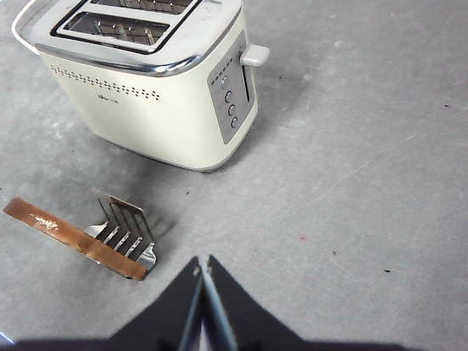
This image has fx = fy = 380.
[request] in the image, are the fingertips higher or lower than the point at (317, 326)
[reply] Higher.
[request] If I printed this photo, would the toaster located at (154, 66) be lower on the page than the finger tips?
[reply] No.
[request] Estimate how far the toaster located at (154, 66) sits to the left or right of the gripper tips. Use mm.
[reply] Left: 48 mm.
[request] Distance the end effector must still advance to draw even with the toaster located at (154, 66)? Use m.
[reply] 0.286 m.
